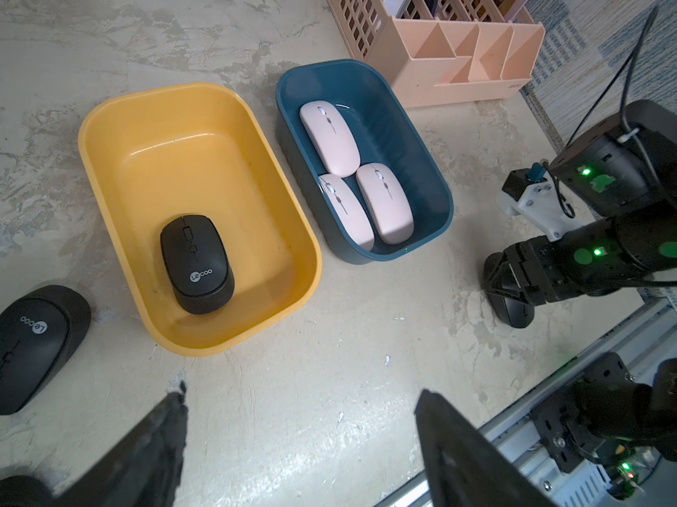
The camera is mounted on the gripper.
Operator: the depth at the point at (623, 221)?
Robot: 0.270 m
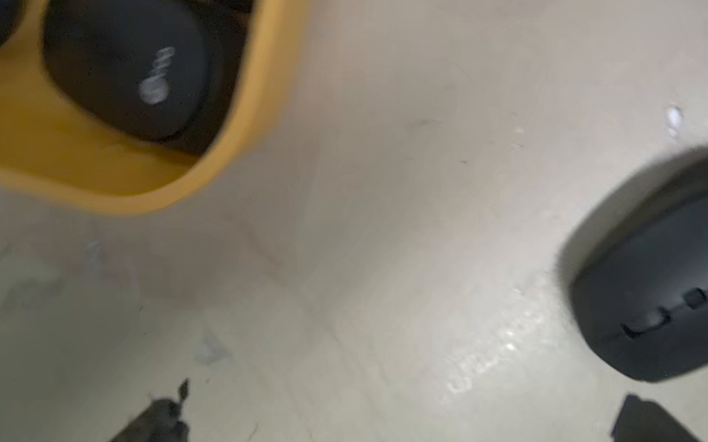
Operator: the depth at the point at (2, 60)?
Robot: 0.225 m
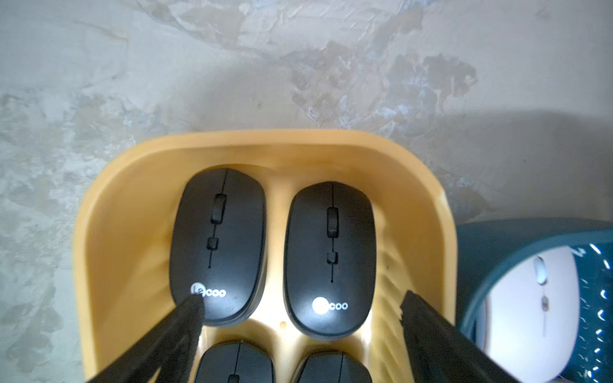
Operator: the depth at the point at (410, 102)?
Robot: 0.151 m
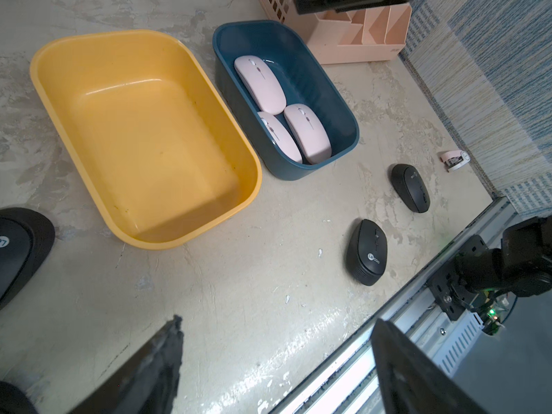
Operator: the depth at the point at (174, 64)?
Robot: 0.315 m
